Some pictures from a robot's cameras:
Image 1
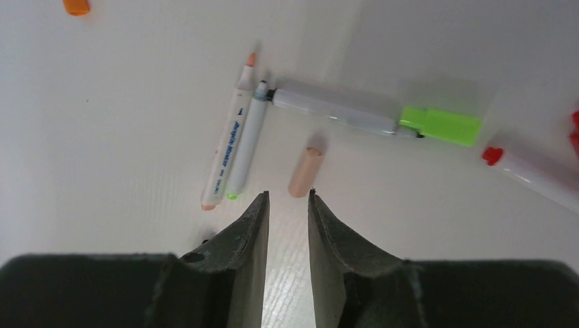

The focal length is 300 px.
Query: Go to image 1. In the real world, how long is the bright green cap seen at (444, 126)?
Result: 0.035 m
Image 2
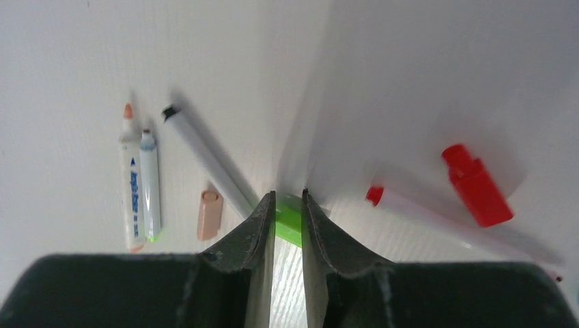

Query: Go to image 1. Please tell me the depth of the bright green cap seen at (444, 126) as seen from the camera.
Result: 0.141 m
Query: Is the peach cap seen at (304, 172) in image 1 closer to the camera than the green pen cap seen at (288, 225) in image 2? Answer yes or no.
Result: No
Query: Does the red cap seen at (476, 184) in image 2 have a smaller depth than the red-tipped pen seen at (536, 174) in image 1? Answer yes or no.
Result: Yes
